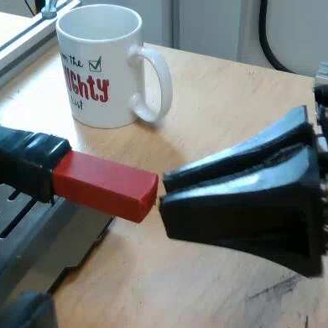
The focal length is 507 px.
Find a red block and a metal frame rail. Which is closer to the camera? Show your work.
Red block: pixel (104, 184), depth ≈ 23.1 cm
Metal frame rail: pixel (19, 41), depth ≈ 59.4 cm
Comparison: 23.1 < 59.4
Answer: red block
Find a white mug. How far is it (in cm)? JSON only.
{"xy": [100, 63], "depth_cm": 47.0}
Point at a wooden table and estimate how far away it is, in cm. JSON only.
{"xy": [186, 320], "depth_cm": 35.9}
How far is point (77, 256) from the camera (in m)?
0.37
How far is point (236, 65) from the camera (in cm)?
62.2
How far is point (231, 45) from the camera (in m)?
1.33
